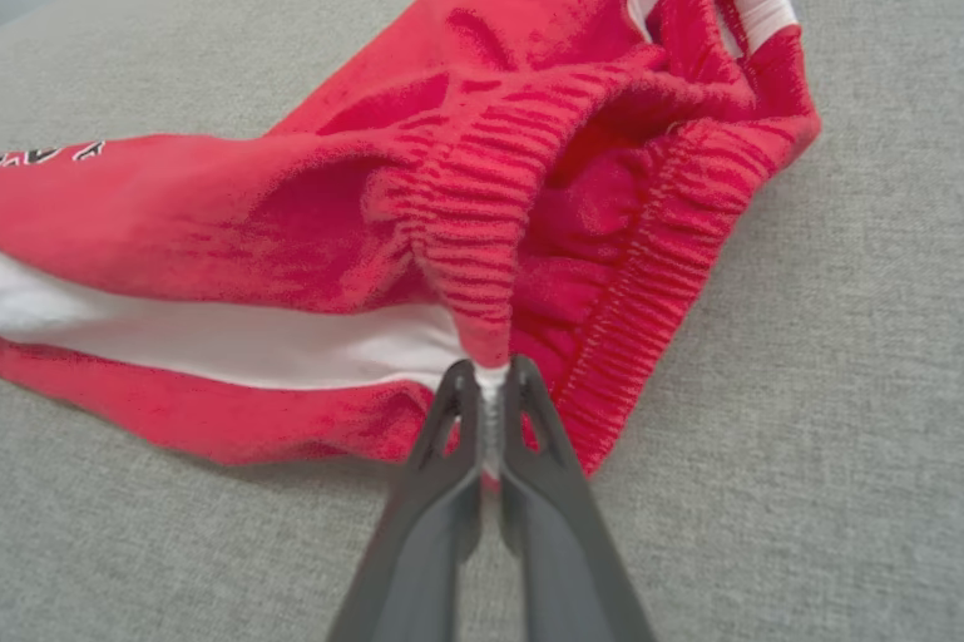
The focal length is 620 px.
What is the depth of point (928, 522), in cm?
11.3
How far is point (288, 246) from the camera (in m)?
0.12
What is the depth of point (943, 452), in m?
0.12
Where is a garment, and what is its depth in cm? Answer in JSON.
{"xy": [231, 289], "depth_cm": 12.9}
